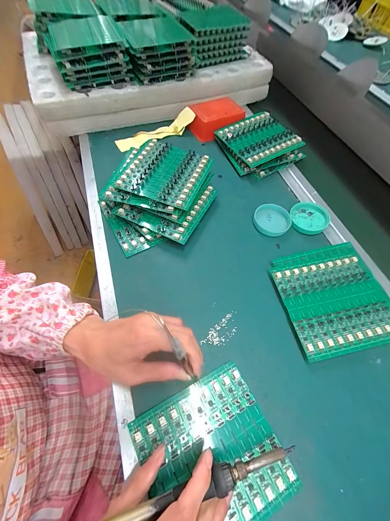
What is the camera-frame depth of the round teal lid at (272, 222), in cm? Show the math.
Opposite edges: (252, 221), (291, 221)
True size across the view ≈ 6.8 cm
Size in the image = 291 - 252 = 39 px
Focal length ≈ 230 px
Distance from the camera = focal length · true size / size in the image = 230 · 6.8 / 39 = 40.1 cm
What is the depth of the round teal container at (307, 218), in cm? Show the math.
Opposite edges: (290, 217), (330, 217)
True size across the view ≈ 7.2 cm
Size in the image = 330 - 290 = 40 px
Distance from the camera = focal length · true size / size in the image = 230 · 7.2 / 40 = 41.4 cm
